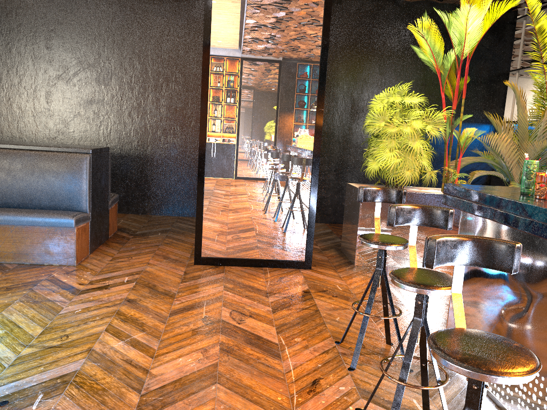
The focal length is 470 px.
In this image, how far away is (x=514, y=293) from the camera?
2.54 metres

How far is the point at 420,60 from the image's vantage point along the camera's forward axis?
25.0 feet

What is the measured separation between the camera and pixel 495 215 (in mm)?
2549

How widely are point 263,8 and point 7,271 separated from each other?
3493 mm

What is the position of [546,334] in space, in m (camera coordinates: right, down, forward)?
(1.31, 0.62, 2.27)

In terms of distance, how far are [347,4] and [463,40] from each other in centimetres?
283

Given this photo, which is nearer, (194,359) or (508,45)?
(194,359)

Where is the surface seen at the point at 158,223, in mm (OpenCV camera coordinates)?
(-1705, 273, 7018)

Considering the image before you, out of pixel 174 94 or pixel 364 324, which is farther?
pixel 174 94

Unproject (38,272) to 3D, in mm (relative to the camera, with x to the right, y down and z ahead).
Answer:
(-2192, 631, 4423)

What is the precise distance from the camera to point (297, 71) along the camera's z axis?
15.7 ft

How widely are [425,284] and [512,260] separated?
21.5 inches

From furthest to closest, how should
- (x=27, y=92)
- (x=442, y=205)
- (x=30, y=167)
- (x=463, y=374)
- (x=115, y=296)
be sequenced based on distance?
(x=27, y=92), (x=442, y=205), (x=30, y=167), (x=115, y=296), (x=463, y=374)

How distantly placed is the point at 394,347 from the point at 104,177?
12.6ft

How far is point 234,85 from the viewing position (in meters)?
4.77

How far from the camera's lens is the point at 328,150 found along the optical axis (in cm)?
771

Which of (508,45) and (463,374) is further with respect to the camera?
(508,45)

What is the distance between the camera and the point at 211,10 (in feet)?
15.1

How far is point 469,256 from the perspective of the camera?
1649mm

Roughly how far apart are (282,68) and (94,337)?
307cm

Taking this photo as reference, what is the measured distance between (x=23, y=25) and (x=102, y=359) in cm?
613

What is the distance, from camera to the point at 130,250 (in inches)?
213

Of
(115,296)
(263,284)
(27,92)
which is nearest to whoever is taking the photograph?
(115,296)
